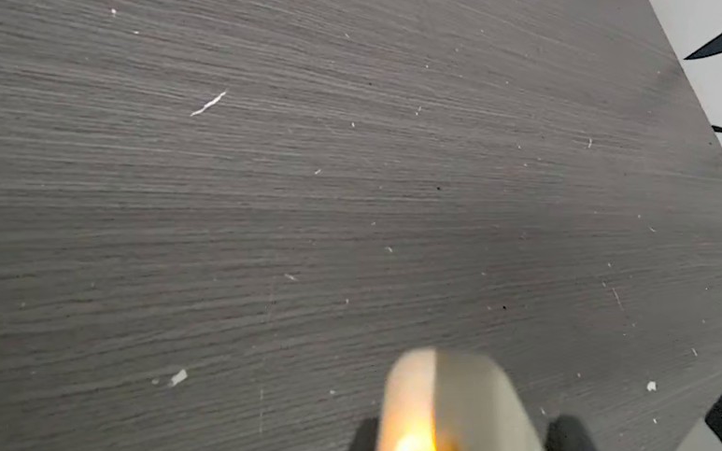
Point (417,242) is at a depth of 35.5 centimetres.
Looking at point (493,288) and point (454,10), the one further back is point (454,10).
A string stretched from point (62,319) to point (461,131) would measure 26.0 centimetres.
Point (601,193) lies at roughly 50.1 centimetres from the camera.
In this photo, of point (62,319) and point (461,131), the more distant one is point (461,131).
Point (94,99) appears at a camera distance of 27.9 centimetres.
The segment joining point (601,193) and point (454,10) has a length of 18.8 centimetres.
